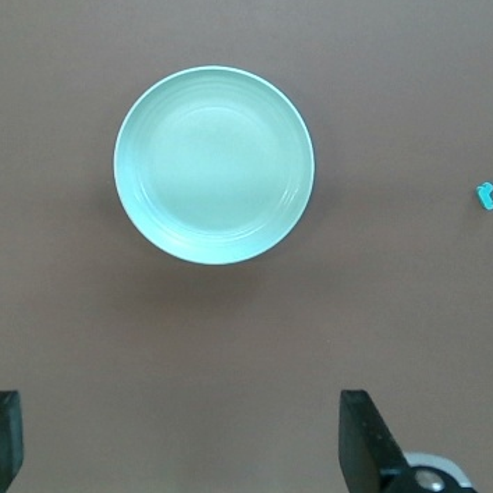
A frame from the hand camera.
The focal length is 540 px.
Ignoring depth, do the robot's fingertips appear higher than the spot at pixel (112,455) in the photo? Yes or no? Yes.
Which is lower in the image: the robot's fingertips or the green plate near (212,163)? The robot's fingertips.
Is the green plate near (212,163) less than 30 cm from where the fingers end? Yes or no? No.
